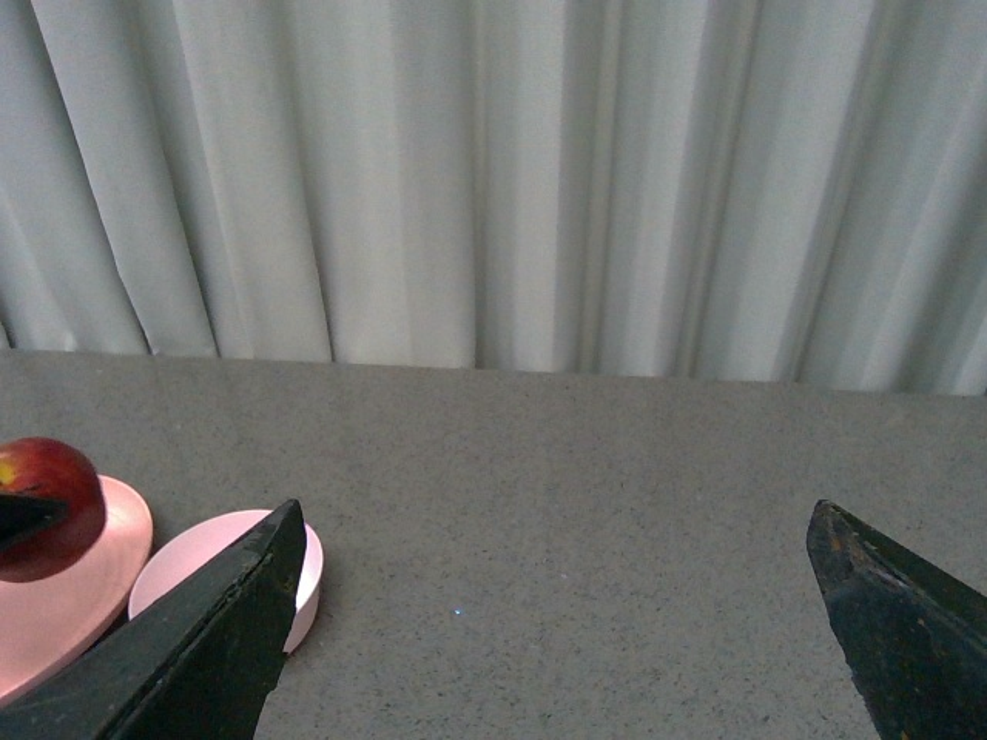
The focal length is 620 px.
Measure the sideways offset of the apple from the jaws.
Answer:
Laterally, the apple lies away from the gripper tips by 254 millimeters to the left.
Looking down the gripper's axis, how far ahead of the tips is the apple?
Answer:
Looking down the gripper's axis, the fingertips are behind the apple by 186 millimeters.
